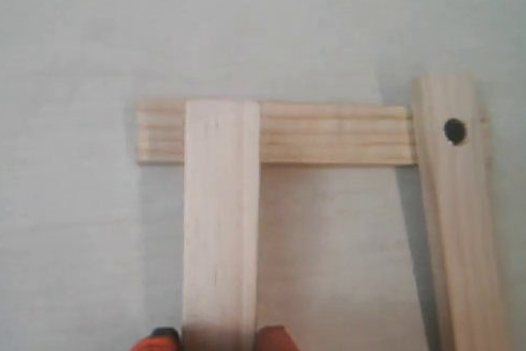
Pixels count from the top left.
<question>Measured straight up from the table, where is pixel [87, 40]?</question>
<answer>Around 0.000 m</answer>
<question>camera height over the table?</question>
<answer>Around 0.147 m</answer>
